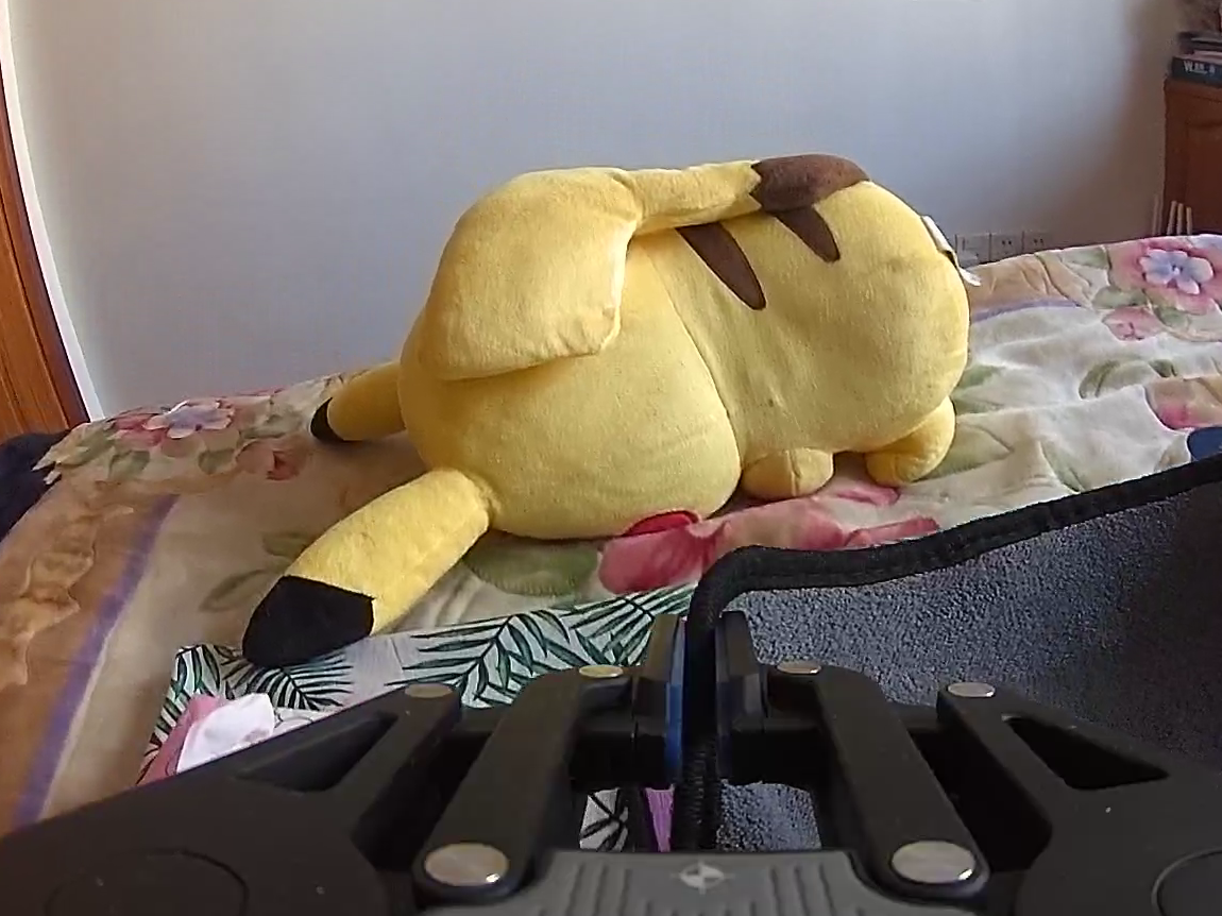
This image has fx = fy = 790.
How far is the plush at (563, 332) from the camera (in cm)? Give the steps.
Physical size ≈ 21.8 cm
Endpoints: (518, 178), (622, 532)
Size in pixels = sqrt((622 - 518)^2 + (532 - 178)^2) = 369 px
Distance = focal length * physical size / size in pixels = 790 * 21.8 / 369 = 46.7 cm
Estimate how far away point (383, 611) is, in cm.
37.9
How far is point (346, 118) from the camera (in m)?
1.20
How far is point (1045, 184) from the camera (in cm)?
148.0
